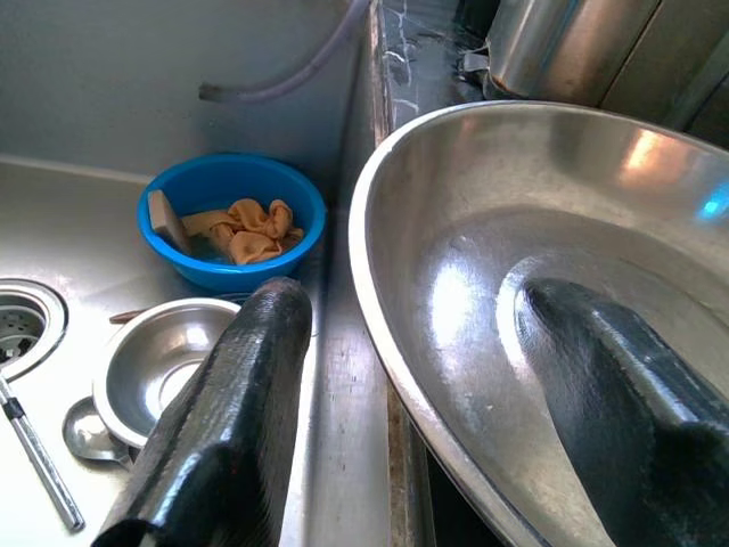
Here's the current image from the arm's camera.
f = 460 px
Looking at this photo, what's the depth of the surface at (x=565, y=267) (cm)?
Around 17.5cm.
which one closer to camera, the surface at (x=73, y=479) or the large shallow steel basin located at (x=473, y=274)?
The closer one is the large shallow steel basin located at (x=473, y=274).
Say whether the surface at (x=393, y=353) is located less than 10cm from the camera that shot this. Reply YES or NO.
YES
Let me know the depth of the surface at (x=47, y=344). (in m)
That's 0.356m.
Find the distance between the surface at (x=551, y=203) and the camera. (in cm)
Approximately 18.5cm.
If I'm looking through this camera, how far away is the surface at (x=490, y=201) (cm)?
The camera is 17.5cm from the surface at (x=490, y=201).
